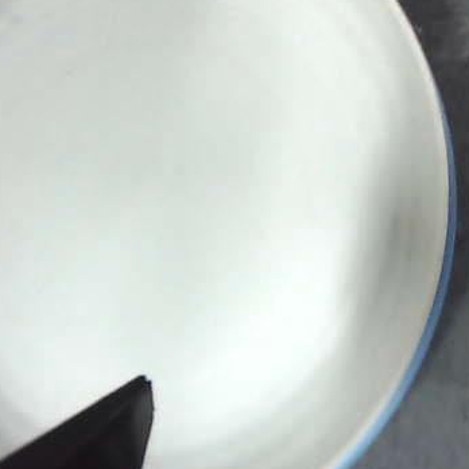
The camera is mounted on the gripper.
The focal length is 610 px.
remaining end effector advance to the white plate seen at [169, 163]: 10.6 centimetres
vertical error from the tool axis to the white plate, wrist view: 2.3 centimetres up
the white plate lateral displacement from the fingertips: 5.5 centimetres to the left
